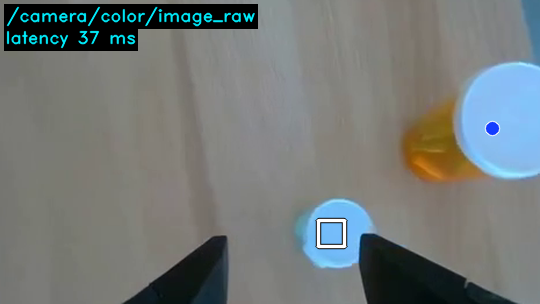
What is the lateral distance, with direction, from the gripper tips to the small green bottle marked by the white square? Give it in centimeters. right 1.8
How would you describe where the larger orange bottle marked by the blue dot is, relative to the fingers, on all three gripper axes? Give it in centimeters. right 7.8, up 2.9, forward 4.3
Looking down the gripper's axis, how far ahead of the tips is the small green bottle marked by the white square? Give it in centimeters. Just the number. 3.1
